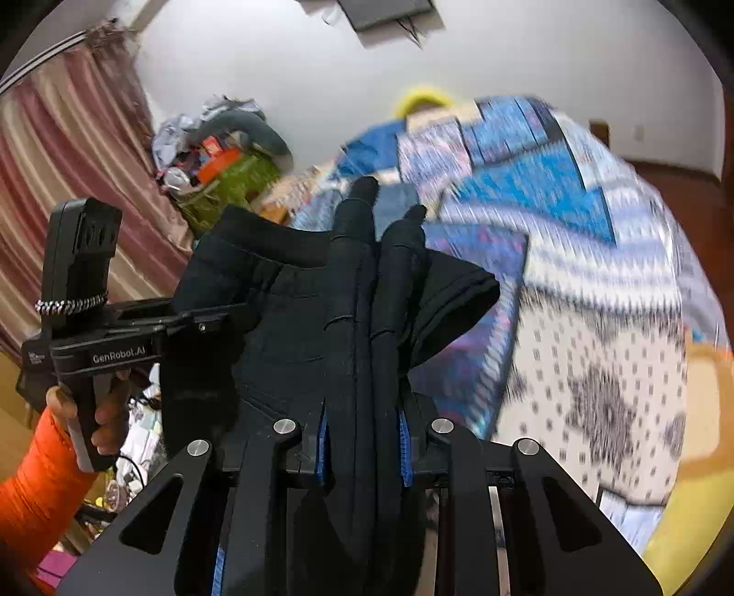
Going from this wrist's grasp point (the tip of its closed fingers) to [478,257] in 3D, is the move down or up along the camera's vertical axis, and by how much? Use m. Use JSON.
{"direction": "up", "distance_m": 0.091}

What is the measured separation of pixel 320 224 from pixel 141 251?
136.9 centimetres

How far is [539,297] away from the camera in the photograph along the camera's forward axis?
0.27m

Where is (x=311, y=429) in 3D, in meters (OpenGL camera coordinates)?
(-0.014, -0.037, -0.077)

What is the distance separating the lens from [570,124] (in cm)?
36.4

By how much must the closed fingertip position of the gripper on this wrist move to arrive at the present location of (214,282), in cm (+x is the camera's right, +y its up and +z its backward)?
(-10.5, 5.3, -5.5)

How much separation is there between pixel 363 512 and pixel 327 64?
1.65 m

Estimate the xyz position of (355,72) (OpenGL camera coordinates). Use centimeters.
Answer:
(-2.0, 119.0, -108.1)

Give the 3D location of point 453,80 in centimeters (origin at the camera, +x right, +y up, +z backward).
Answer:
(45.9, 109.8, -100.3)

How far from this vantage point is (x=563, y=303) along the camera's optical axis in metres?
0.26

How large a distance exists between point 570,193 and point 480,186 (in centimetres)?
16.3

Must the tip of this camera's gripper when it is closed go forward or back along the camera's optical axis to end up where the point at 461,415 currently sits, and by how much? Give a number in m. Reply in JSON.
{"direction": "forward", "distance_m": 0.056}

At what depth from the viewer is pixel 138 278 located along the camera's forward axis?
4.058ft

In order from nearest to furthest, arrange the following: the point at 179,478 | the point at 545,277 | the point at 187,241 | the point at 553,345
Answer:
the point at 179,478 → the point at 553,345 → the point at 545,277 → the point at 187,241

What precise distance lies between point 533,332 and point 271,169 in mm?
1779

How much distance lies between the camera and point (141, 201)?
1.30 metres

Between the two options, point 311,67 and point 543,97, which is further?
point 311,67

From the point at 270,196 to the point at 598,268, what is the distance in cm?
106.7

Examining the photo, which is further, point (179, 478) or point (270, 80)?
point (270, 80)

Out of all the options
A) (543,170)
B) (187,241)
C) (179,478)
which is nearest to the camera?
(179,478)

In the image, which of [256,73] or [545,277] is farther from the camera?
[256,73]

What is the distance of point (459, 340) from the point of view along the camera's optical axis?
240 millimetres

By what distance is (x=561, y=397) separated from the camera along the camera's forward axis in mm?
173

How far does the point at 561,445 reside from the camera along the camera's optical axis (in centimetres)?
14.4

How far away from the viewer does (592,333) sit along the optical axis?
221mm

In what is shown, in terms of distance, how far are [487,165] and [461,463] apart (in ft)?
2.03

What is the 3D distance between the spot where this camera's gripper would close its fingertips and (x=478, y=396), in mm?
115
